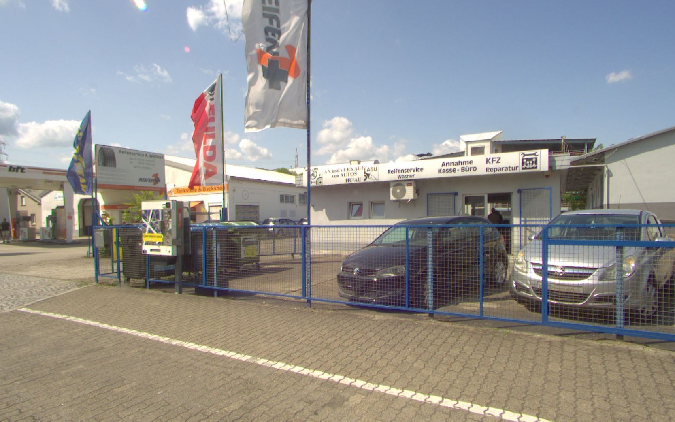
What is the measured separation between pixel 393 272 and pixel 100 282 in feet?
23.9

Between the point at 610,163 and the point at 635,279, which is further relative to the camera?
the point at 610,163

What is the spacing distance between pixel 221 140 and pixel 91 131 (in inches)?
310

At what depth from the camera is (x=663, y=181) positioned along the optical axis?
27078 millimetres

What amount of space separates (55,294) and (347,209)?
1082 cm

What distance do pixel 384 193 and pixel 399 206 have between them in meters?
0.79

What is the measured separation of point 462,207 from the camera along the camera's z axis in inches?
563

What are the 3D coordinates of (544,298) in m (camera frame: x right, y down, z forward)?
(2.83, 1.16, 5.53)

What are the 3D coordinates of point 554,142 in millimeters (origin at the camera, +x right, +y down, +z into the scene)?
(36868, -11171, 69650)

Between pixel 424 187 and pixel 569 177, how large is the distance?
4.95m

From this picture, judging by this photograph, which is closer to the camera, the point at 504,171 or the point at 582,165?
the point at 504,171

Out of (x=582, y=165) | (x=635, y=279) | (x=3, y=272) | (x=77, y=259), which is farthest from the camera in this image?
(x=582, y=165)

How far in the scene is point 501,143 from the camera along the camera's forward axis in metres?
73.7

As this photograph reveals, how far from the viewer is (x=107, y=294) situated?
7.65 meters

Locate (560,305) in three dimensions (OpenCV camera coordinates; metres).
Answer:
(2.91, 1.19, 5.27)

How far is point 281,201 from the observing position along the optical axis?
35402mm

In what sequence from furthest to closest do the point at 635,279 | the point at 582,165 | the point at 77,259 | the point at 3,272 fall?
the point at 582,165 → the point at 77,259 → the point at 3,272 → the point at 635,279

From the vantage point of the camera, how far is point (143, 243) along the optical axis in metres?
8.08

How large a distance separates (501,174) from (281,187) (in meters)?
24.5

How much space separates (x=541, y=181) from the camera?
13.1m

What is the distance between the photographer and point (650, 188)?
89.9 feet

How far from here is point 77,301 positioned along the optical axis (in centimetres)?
707

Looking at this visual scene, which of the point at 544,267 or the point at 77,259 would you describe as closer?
the point at 544,267
